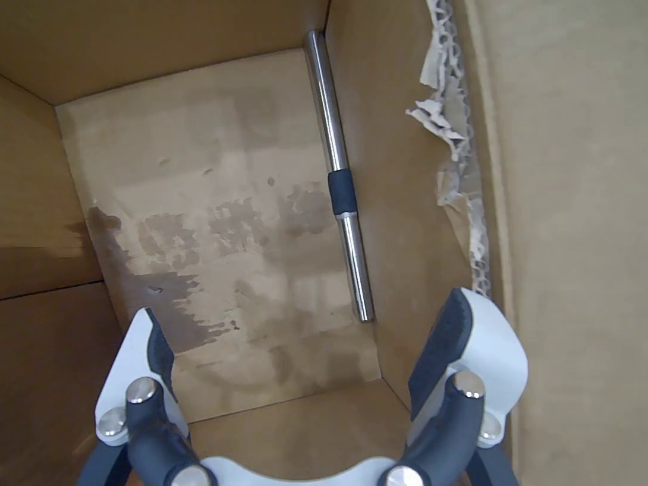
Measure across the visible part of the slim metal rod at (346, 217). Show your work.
Real span ≈ 23.3 cm
Edges: (312, 30), (365, 322)
Span in the image = sqrt((365 - 312)^2 + (322 - 30)^2) = 297 px
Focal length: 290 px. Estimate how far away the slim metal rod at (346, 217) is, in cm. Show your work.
Depth = focal length * real span / span in the image = 290 * 23.3 / 297 = 22.8 cm
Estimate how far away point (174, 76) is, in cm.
21.3
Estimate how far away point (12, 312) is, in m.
0.156
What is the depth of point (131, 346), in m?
0.093
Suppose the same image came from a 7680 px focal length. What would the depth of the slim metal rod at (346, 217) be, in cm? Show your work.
Depth = focal length * real span / span in the image = 7680 * 23.3 / 297 = 602.5 cm
